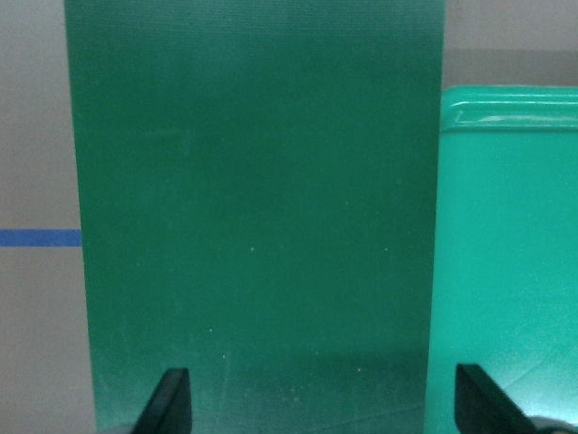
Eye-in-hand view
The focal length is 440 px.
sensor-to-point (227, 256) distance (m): 0.187
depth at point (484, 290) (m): 0.274
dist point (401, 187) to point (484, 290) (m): 0.128
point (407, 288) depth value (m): 0.196
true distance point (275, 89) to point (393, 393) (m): 0.148
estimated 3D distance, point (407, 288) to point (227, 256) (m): 0.081
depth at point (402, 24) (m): 0.179
